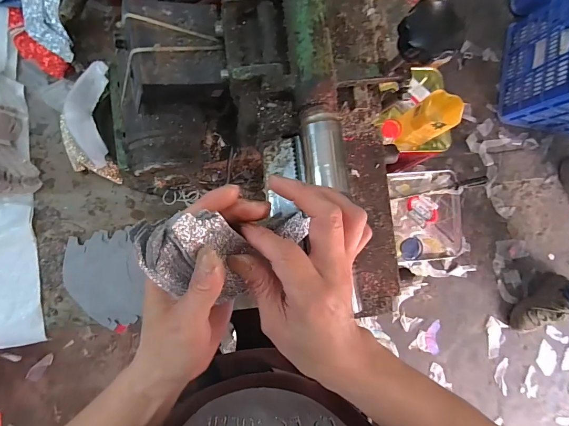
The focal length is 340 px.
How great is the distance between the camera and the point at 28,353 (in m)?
1.078

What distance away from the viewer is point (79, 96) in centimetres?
43.4

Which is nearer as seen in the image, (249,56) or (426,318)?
(249,56)

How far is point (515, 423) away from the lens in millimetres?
1480

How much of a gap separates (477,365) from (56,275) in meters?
1.540

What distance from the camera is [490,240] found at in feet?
4.640

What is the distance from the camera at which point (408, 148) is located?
3.157ft

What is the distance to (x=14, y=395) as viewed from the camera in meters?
1.064

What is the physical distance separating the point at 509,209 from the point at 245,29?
4.678ft

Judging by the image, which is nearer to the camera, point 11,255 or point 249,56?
point 249,56

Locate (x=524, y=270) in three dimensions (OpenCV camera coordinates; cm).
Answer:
(93.3, 22.8, 142.9)

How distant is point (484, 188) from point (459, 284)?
15.06 inches

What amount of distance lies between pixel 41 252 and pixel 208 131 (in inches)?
12.19

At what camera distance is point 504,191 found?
1431mm

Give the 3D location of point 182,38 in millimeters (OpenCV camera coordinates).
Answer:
(-99, -168, 325)

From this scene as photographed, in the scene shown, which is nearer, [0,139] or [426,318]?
[0,139]

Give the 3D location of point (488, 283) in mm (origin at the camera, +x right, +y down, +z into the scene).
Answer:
(800, 279, 1430)

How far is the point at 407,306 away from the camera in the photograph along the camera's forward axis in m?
1.345

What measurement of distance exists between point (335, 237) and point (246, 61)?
20.6 cm

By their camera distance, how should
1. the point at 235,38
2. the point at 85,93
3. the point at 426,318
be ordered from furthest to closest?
the point at 426,318 → the point at 85,93 → the point at 235,38

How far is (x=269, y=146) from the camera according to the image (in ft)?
1.102

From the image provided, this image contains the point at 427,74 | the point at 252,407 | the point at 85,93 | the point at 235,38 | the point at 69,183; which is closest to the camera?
the point at 252,407

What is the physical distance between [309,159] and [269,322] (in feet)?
0.475
